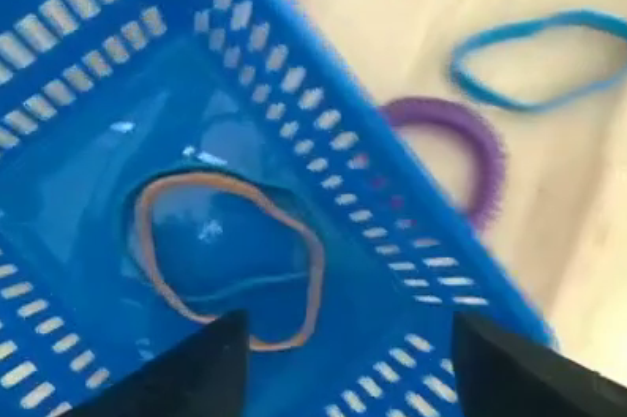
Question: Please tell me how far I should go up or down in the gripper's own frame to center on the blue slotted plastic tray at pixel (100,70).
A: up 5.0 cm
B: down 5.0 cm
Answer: A

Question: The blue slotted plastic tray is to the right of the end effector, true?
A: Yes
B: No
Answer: B

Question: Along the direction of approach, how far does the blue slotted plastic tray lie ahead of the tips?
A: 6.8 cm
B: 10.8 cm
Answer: A

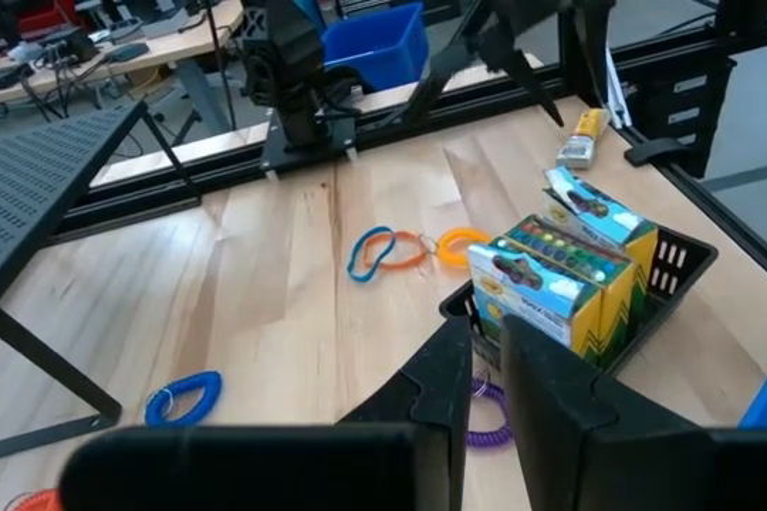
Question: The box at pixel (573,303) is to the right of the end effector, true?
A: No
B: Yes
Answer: B

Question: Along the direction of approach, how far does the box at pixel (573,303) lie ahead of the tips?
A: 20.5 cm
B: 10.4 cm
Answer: B

